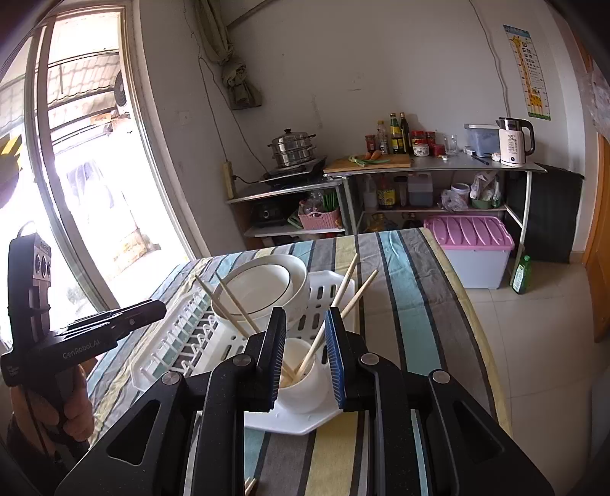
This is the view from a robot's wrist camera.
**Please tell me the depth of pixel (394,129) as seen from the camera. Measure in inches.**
46.6

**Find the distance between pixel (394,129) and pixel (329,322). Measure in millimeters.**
1435

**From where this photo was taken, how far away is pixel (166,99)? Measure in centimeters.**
89.5

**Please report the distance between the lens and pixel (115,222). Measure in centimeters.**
250.5

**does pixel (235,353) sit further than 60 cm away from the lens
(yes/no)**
no

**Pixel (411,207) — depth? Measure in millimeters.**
1321

